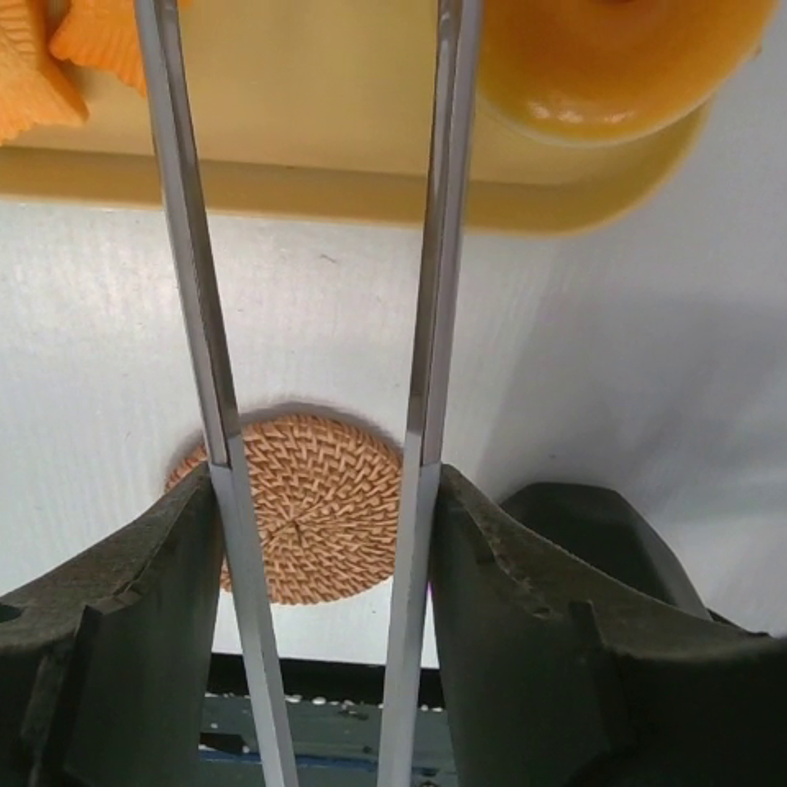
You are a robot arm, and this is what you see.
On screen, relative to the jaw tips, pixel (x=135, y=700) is lower.
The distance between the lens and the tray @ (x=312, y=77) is 6.9 inches.
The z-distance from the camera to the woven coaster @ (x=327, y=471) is 9.9 inches.
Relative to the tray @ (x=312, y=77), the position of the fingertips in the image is lower.
